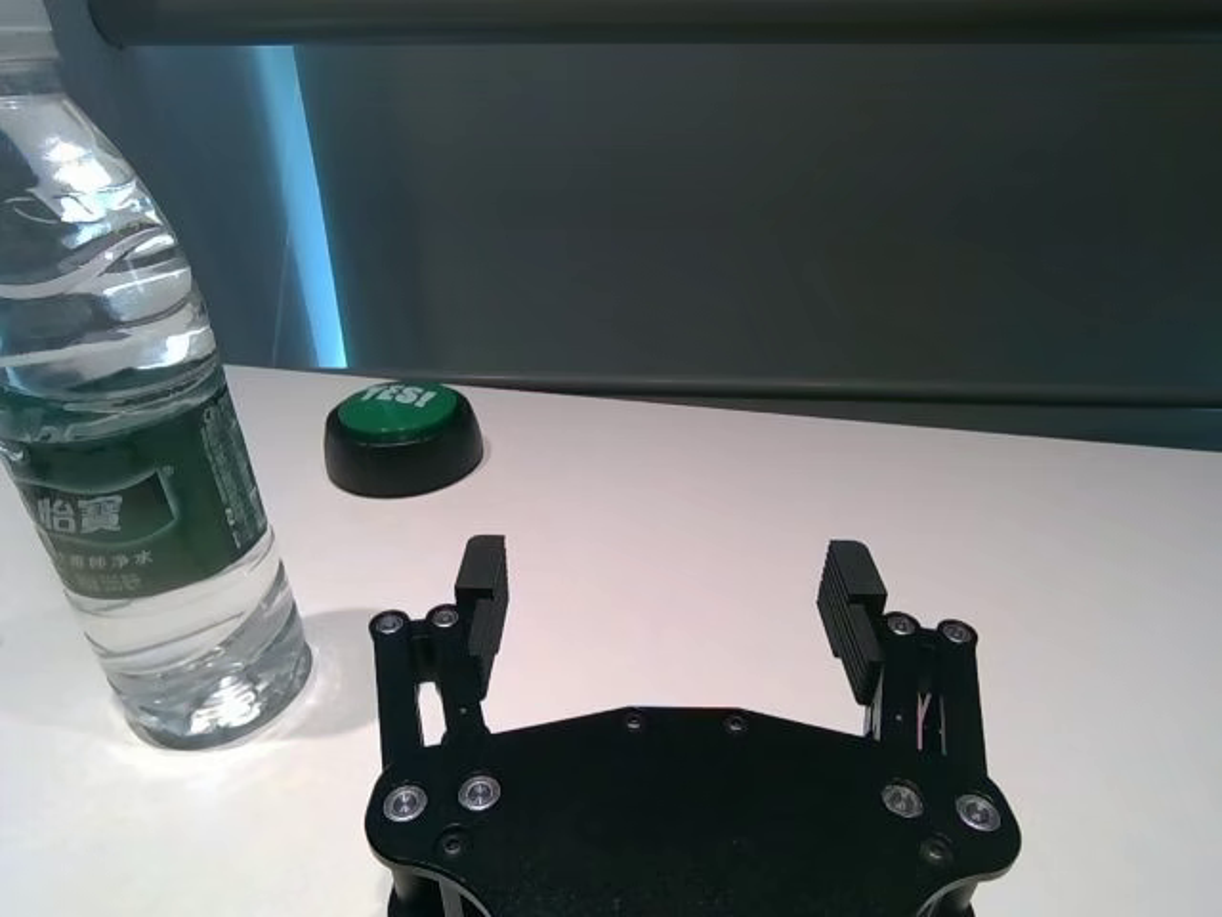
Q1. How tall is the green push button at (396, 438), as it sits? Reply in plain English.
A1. The green push button at (396, 438) stands 4.0 cm high.

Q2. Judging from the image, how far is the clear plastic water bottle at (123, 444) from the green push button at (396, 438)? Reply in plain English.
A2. Straight-line distance, the clear plastic water bottle at (123, 444) to the green push button at (396, 438): 17.3 cm.

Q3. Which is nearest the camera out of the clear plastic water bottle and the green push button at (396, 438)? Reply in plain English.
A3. In the comparison between the clear plastic water bottle and the green push button at (396, 438), the closer to the camera is the clear plastic water bottle.

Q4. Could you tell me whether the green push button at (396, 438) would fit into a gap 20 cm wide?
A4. yes

